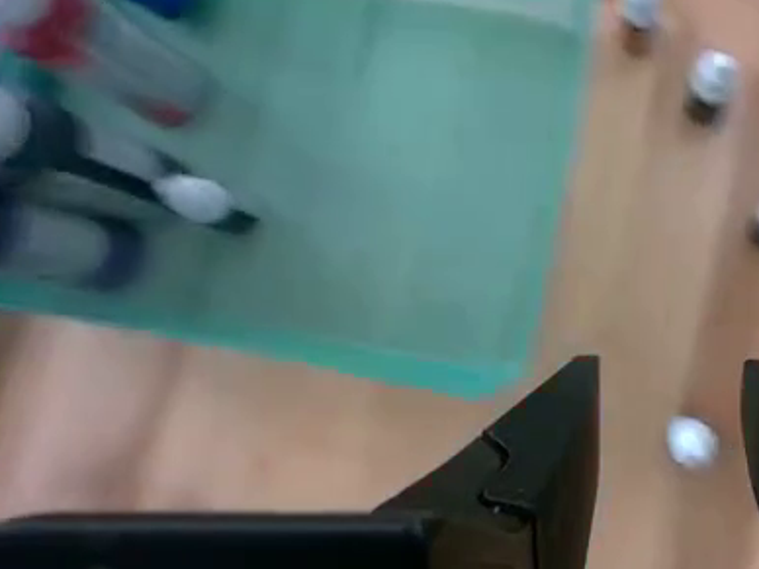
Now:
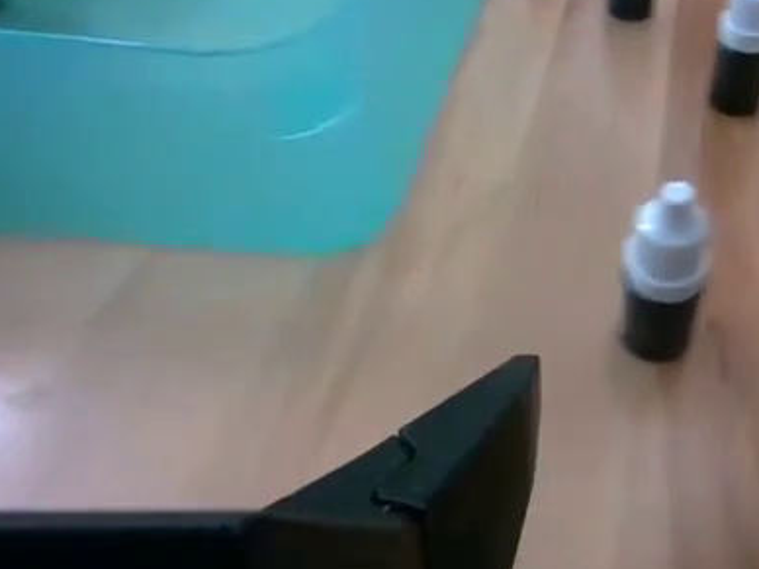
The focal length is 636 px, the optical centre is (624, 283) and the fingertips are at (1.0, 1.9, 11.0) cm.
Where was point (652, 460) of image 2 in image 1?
[670, 531]
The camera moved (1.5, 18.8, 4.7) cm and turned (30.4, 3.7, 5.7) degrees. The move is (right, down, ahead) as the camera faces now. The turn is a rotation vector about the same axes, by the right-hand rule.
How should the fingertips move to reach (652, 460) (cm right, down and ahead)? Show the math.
Match in image 1: (670, 531)
Lens distortion: small
Without the rotation = (670, 531) rotated by (-30.4, -3.7, -5.7) degrees = (699, 1076)
Disparity in y = 1076 − 460 = 616 px
Pixels from centre = 1076 − 283 = 793 px
Depth = (focal length × move down − pixels from centre × move ahead) / disparity = (636 × 18.8 − 793 × 4.7) / 616 = (11956.8 − 3727.1) / 616 = 8229.7 / 616 = 13.4 cm
Right of the camera = (x − centre x) × depth / focal length = (652 − 624) × 13.4 / 636 = 0.6 cm
Down from the camera = (y − centre y) × depth / focal length = (460 − 283) × 13.4 / 636 = 3.7 cm
Offset = (right, down, depth) − fingertips = (0.6, 3.7, 13.4) − (1.0, 1.9, 11.0) = (-0.4, 1.8, 2.4) cm
Is that point where the fingertips would close? no
